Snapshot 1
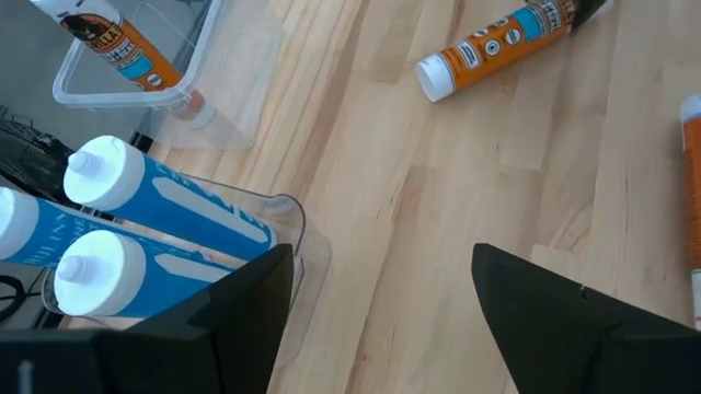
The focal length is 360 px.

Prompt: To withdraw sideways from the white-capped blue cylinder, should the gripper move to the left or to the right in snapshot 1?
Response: Right.

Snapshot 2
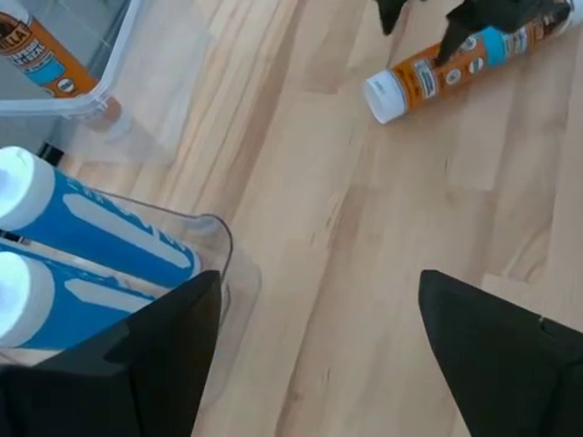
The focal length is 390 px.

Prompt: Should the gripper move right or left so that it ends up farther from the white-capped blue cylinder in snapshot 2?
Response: Right.

